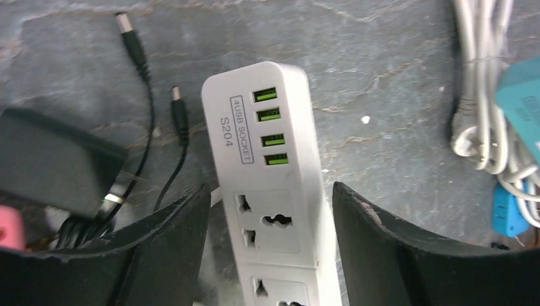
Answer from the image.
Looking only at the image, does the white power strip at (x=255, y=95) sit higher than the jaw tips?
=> yes
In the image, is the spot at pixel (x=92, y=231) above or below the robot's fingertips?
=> below
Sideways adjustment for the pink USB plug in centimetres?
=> left by 11 cm
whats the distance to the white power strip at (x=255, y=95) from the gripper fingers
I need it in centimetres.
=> about 5 cm
